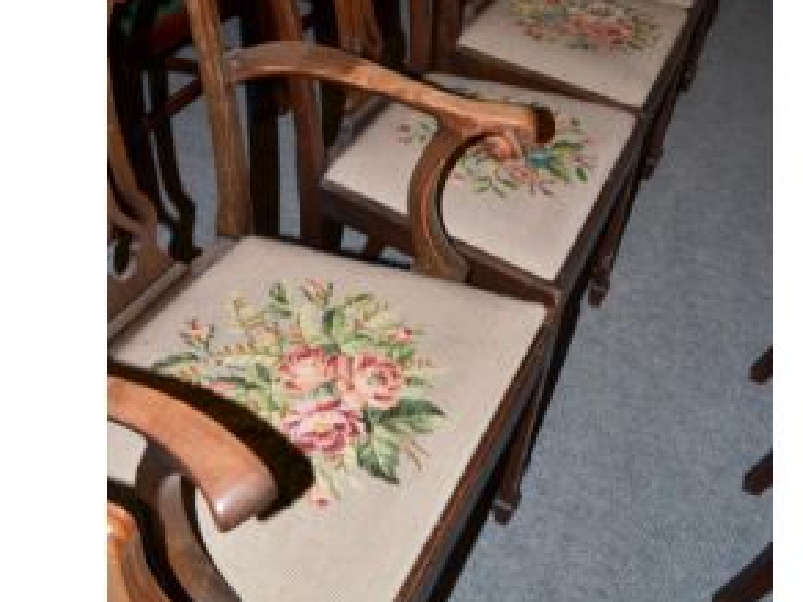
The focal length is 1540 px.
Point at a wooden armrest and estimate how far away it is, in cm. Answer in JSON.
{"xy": [416, 97], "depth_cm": 171.7}
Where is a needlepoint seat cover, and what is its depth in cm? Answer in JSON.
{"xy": [342, 416], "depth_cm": 153.8}
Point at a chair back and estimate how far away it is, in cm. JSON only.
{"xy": [221, 100], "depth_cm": 172.4}
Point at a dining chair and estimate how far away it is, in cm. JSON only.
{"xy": [375, 141], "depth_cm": 197.9}
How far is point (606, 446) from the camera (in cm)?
217.9
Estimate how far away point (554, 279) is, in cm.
180.8
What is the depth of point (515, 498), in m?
2.017
